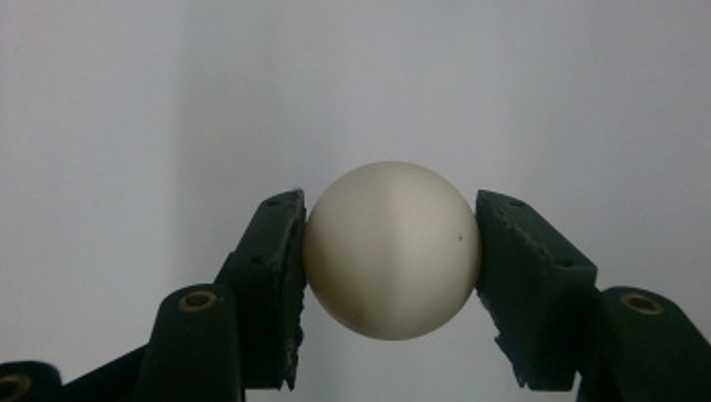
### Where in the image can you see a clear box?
I don't see a clear box.

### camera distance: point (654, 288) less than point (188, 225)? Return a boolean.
True

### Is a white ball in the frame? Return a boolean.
True

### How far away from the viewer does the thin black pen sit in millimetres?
I can't see the thin black pen here.

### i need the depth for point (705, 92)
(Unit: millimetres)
Close to 257 mm.

